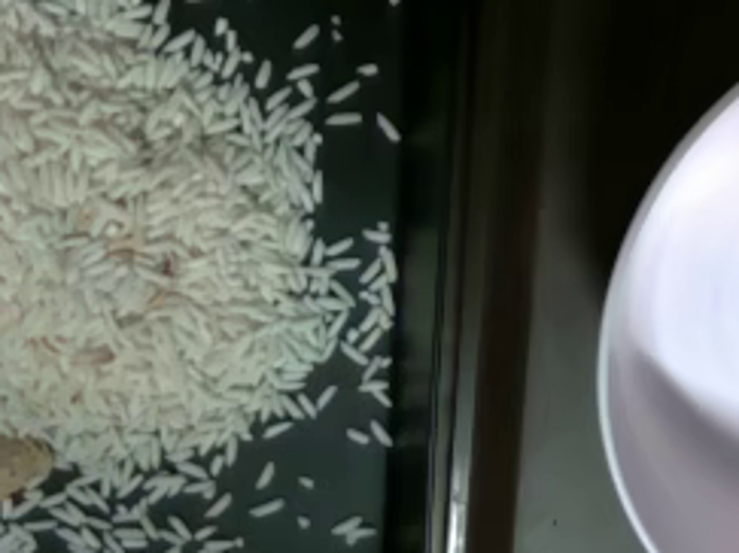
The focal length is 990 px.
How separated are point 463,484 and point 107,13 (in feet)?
0.379

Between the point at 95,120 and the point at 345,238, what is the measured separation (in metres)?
0.051

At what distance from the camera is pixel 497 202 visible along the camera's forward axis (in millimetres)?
194

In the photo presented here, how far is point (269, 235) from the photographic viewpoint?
201 millimetres

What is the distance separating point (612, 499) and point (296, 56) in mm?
114

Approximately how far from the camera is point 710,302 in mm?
197

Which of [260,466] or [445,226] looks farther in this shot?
[260,466]

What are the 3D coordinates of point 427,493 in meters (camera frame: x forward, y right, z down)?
(0.202, 0.012, 0.044)

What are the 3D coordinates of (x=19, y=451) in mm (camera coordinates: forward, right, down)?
(212, -70, 35)

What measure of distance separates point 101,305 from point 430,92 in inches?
2.99

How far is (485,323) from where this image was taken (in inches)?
7.81

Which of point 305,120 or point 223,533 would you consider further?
point 223,533

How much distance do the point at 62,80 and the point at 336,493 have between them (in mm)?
99

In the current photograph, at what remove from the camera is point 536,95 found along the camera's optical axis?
0.628ft

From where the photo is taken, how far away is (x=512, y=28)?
0.620 ft

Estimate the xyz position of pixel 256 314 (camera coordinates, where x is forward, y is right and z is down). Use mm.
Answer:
(204, -22, 8)

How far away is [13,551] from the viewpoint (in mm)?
222

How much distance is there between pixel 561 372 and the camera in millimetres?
204

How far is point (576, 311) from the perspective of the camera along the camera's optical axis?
0.659 ft

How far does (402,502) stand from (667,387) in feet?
0.202
